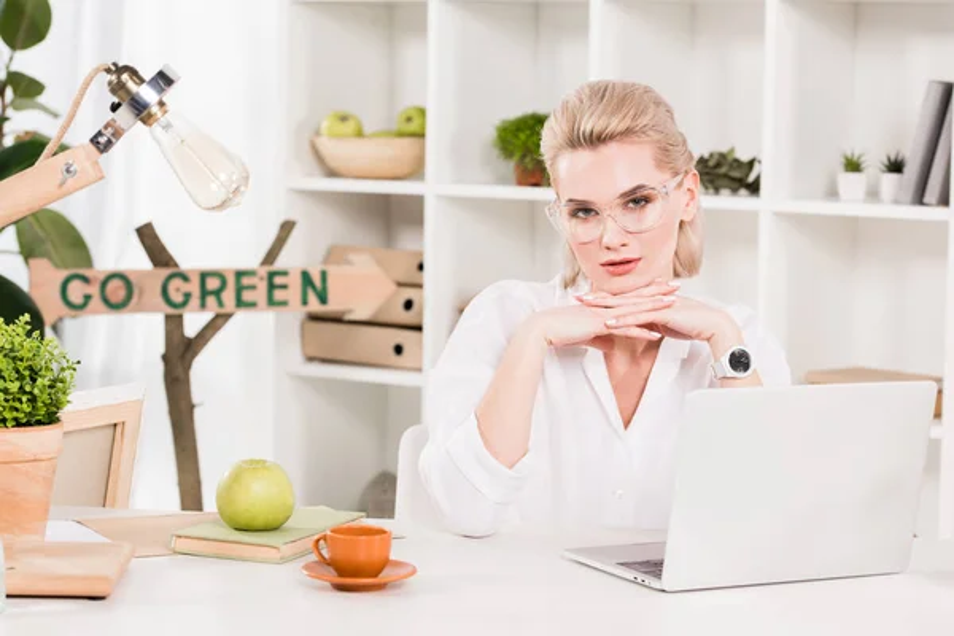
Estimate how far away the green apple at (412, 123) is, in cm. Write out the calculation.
Edges: (412, 105), (412, 136)
Physical size ~ 8.0 cm
Size in pixels = 136 - 105 = 31 px
Focal length ~ 1520 px
Depth = focal length * physical size / size in pixels = 1520 * 8.0 / 31 = 392.3 cm
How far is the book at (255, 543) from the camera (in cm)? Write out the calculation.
Edges: (171, 547), (362, 518)
Physical size ~ 23.9 cm
Size in pixels = sqrt((362 - 171)**2 + (547 - 518)**2) = 193 px
Depth = focal length * physical size / size in pixels = 1520 * 23.9 / 193 = 188.2 cm
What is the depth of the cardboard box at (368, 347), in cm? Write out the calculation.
Edges: (300, 338), (422, 350)
Physical size ~ 31.6 cm
Size in pixels = sqrt((422 - 300)**2 + (350 - 338)**2) = 123 px
Depth = focal length * physical size / size in pixels = 1520 * 31.6 / 123 = 390.5 cm
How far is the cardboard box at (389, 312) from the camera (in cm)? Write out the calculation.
Edges: (307, 314), (422, 325)
Physical size ~ 29.3 cm
Size in pixels = sqrt((422 - 307)**2 + (325 - 314)**2) = 116 px
Depth = focal length * physical size / size in pixels = 1520 * 29.3 / 116 = 383.9 cm
